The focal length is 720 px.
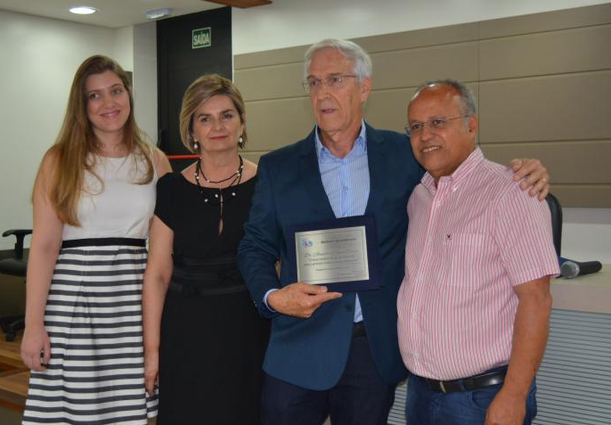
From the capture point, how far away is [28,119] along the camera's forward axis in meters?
6.35

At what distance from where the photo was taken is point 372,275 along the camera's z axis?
1.75 metres

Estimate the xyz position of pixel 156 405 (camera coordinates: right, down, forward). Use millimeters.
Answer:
(-483, 626, 2326)

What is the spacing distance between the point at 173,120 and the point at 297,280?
18.3 feet

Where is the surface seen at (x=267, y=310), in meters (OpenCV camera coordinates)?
(-0.10, 0.25, 1.85)

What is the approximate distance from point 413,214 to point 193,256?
692mm

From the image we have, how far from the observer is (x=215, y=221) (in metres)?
2.12

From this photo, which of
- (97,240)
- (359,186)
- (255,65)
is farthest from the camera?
(255,65)

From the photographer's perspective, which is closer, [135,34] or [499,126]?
[499,126]

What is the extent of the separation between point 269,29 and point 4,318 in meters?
3.23

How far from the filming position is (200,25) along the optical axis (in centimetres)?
680

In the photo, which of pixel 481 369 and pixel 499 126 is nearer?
pixel 481 369

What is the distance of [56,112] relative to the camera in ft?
21.7

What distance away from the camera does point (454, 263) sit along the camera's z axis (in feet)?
5.31

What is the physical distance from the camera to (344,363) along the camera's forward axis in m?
1.78

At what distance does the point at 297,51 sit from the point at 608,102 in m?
2.46

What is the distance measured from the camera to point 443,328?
5.36ft

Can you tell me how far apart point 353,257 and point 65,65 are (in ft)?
18.4

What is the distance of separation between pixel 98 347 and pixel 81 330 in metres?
0.08

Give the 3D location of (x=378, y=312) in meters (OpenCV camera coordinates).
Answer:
(0.18, 0.25, 1.79)

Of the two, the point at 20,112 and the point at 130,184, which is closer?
the point at 130,184

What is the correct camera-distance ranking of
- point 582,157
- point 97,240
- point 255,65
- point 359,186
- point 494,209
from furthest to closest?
point 255,65, point 582,157, point 97,240, point 359,186, point 494,209

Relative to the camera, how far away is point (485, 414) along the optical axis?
62.8 inches
